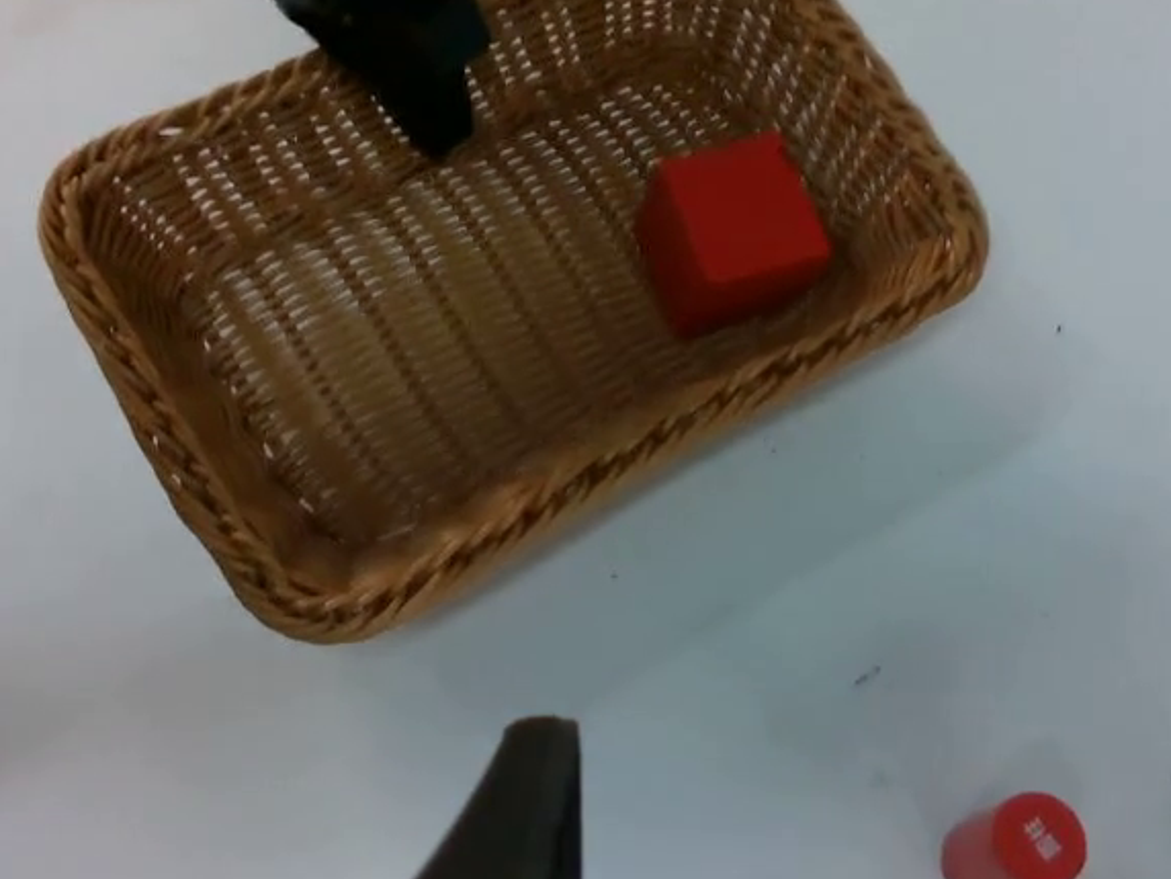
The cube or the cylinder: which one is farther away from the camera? The cube
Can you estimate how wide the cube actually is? 2.8 in
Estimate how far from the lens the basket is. 15.4 in
